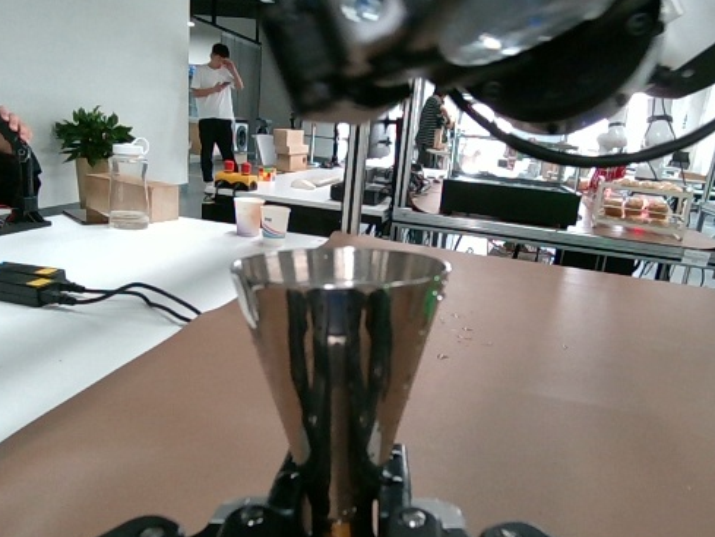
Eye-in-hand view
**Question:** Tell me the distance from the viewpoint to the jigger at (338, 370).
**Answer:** 108 mm

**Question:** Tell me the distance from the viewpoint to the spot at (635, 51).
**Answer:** 207 mm

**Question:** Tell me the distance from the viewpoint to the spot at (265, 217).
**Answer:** 1379 mm

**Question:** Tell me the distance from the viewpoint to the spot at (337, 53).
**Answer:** 191 mm

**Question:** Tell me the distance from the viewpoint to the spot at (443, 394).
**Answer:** 639 mm

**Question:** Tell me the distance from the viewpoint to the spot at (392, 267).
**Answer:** 137 mm

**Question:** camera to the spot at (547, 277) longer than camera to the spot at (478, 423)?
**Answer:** yes

